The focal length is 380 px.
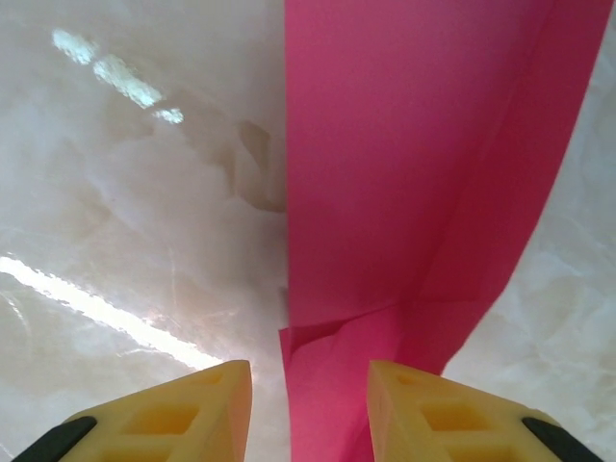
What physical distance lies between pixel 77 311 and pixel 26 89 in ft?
0.199

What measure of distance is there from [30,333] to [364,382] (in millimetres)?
106

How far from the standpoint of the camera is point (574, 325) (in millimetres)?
145

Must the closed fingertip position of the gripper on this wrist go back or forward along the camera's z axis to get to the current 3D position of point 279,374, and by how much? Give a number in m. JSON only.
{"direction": "forward", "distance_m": 0.034}

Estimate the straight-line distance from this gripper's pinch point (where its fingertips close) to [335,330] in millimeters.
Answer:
34

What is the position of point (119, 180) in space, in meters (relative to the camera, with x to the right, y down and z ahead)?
(-0.051, -0.015, 0.101)

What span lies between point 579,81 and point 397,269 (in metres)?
0.082

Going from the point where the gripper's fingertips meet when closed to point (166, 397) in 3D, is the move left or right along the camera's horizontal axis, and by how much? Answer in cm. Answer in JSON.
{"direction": "left", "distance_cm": 2.7}

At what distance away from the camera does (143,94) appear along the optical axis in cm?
9.7

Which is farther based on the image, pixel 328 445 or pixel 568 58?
pixel 328 445

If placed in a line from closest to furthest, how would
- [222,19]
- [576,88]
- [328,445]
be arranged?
[222,19] < [576,88] < [328,445]

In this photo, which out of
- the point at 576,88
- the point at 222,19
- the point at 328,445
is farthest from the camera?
the point at 328,445

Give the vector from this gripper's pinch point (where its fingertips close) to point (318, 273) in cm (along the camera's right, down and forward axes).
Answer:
(0.2, -2.3, 2.6)

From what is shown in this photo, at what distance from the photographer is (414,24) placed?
10.3 centimetres

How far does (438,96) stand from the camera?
11.0cm

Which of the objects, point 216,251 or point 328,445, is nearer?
point 216,251

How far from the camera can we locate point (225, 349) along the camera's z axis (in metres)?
0.121

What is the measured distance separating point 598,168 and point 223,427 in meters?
0.141

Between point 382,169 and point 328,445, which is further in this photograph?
point 328,445

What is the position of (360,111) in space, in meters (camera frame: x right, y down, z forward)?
(0.015, -0.035, 0.107)

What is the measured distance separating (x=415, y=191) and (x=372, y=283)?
33 millimetres

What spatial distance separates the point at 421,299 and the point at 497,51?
3.17 inches

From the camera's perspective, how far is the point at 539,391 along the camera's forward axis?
15.1 centimetres

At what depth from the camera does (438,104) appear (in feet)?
0.364

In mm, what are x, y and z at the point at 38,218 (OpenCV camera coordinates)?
(-73, -4, 100)

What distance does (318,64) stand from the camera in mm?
102

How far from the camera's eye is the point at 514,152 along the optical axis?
4.74 inches
